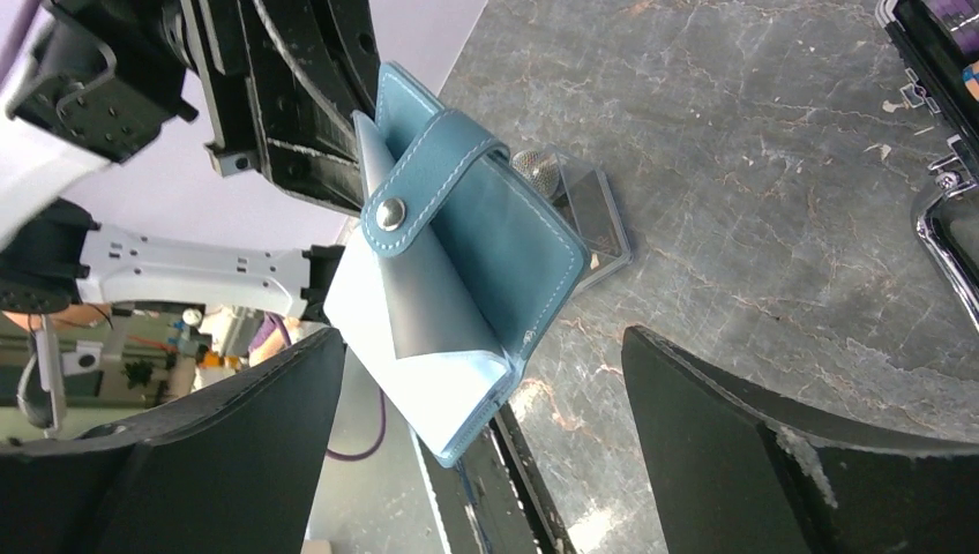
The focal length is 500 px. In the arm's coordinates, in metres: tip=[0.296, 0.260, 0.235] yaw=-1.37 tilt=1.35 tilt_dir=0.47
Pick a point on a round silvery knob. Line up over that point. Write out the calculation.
Round silvery knob: pixel (535, 164)
Spot straight below the gripper: (784, 390)
Offset right in the picture ~ -0.185 m
Offset up in the picture ~ 0.236 m
Picture right, in the arm's axes = (cos(yaw), sin(yaw)) = (cos(-1.37), sin(-1.37)) = (0.199, -0.980)
Picture up, in the arm's axes = (-sin(yaw), cos(yaw)) = (0.980, 0.199)
Move = offset right * picture right + offset up * picture up = -0.185 * (0.199, -0.980) + 0.236 * (0.980, 0.199) = (0.194, 0.228) m
Goal = tip + move = (0.296, 0.260) + (0.194, 0.228) = (0.490, 0.488) m
Length of the move = sqrt(0.194**2 + 0.228**2) = 0.299 m
Already lined up (within 0.02 m)? 0.299 >= 0.02, so no
